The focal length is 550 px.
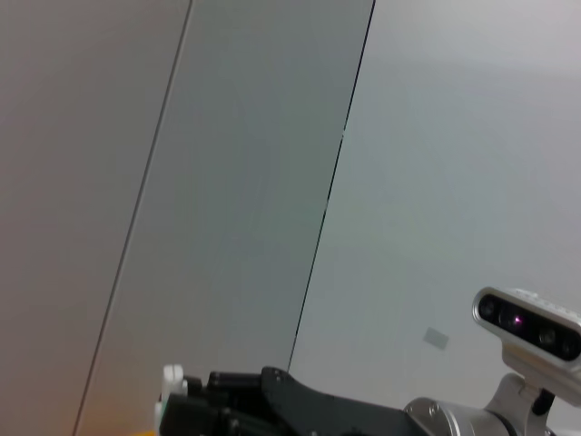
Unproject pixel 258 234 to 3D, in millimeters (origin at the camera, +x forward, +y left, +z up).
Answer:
(669, 32, -17)

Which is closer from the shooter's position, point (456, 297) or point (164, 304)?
point (164, 304)

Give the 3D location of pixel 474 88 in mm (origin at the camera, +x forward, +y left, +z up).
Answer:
(774, -263, 183)

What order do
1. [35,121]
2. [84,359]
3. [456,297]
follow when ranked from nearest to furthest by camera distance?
[35,121], [84,359], [456,297]

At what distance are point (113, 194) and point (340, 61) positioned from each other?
0.444 m

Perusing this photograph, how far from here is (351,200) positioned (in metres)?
0.813

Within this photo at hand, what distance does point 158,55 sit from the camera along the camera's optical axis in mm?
478

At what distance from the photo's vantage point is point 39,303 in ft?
1.356

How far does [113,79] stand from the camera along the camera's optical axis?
0.440 m

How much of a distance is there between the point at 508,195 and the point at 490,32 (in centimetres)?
23.4

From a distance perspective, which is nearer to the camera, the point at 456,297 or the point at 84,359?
the point at 84,359

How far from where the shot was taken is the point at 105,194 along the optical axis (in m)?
0.452

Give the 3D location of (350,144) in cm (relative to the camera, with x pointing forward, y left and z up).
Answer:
(82.8, -9.9, 11.3)

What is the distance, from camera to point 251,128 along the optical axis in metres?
0.620

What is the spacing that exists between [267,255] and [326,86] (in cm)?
25.0

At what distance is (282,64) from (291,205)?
0.182 metres

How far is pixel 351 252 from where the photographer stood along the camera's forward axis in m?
0.800

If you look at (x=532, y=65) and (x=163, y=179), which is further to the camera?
(x=532, y=65)

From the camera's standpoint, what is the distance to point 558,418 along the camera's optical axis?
672 mm

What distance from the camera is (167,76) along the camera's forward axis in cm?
49.1

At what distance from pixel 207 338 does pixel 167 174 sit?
0.201 m

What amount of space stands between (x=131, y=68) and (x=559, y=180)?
548 mm

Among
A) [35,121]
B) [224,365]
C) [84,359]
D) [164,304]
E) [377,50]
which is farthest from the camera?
[377,50]
